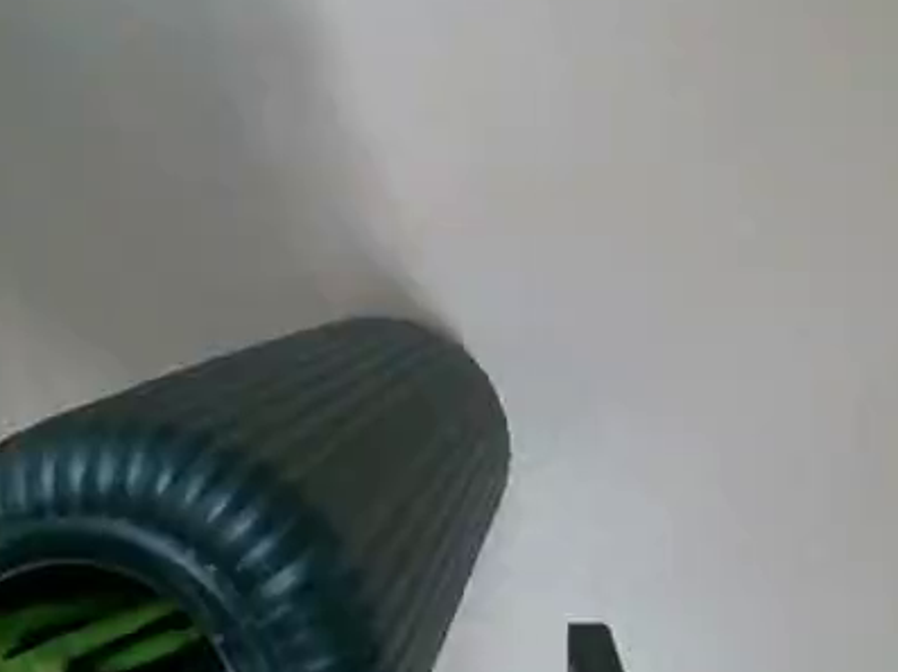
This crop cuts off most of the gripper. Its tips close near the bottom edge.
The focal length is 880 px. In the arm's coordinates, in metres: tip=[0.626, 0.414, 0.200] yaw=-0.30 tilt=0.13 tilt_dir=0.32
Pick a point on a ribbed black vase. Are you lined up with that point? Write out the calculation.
Ribbed black vase: at (225, 546)
Where the gripper would land: (418, 654)
Error right in the image ~ -0.029 m
Error up in the image ~ 0.027 m
Image right, in the arm's axes = (cos(yaw), sin(yaw)) = (cos(-0.30), sin(-0.30)) = (0.955, -0.296)
Image up, in the arm's axes = (-sin(yaw), cos(yaw)) = (0.296, 0.955)
Move = error right * image right + error up * image up = -0.029 * (0.955, -0.296) + 0.027 * (0.296, 0.955) = (-0.020, 0.034) m
Target = tip + move = (0.626, 0.414) + (-0.020, 0.034) = (0.606, 0.448) m
Length of the move = sqrt((-0.020)**2 + 0.034**2) = 0.039 m
Lined up (within 0.02 m)? 0.039 >= 0.02, so no
